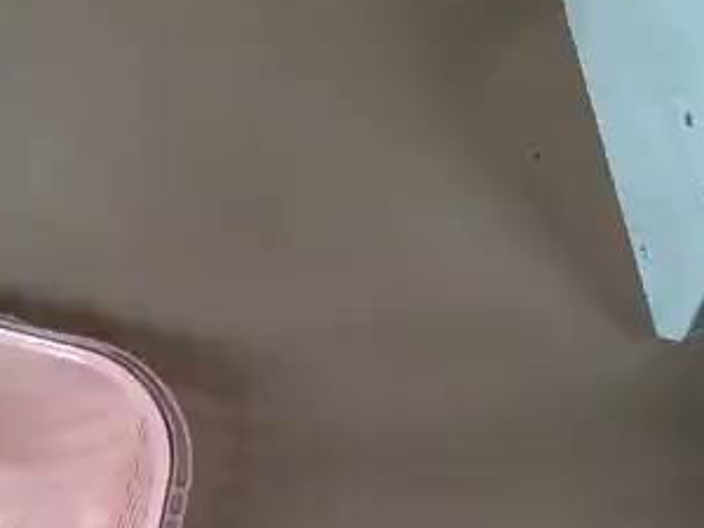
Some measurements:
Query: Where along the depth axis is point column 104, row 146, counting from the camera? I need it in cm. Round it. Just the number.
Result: 59
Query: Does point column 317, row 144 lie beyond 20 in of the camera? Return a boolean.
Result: True
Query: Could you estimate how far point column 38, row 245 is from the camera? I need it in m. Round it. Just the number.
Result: 0.59
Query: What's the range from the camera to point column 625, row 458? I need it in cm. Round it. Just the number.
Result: 66
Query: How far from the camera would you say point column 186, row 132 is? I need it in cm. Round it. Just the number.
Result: 60
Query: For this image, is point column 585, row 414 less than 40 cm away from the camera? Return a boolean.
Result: False
